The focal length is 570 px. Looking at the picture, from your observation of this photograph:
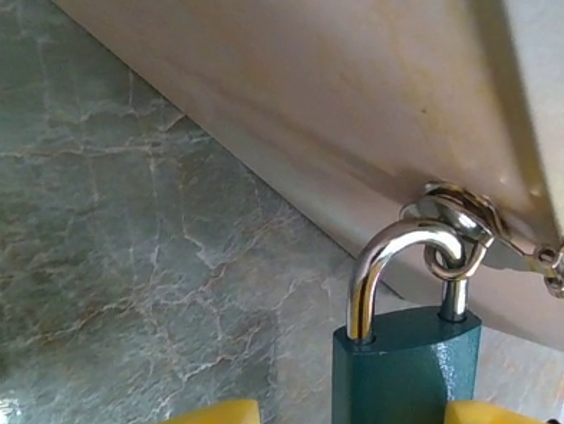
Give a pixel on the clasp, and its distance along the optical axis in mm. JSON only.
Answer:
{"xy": [459, 223], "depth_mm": 85}

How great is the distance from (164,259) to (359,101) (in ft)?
0.191

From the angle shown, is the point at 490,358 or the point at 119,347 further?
the point at 490,358

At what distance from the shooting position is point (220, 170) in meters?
0.121

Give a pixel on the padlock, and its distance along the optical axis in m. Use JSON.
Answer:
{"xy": [402, 390], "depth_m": 0.092}

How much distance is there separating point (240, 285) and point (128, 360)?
1.22 inches

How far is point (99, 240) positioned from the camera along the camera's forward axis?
0.103 metres

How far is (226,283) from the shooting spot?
13.0cm

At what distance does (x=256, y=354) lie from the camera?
14.4 centimetres

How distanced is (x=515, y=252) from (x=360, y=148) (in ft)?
0.110

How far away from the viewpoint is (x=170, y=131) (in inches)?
4.30

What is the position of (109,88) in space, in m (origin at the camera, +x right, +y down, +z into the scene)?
(-0.029, -0.021, 0.098)

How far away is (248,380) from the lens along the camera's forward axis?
0.470 feet

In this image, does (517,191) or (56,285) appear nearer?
(517,191)

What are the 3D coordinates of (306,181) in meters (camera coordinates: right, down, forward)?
(0.005, -0.006, 0.118)

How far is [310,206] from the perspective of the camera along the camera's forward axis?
13.4 centimetres

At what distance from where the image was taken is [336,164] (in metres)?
0.099

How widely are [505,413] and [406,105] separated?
4.8 cm

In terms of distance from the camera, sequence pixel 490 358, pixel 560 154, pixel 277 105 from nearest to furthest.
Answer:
pixel 560 154
pixel 277 105
pixel 490 358
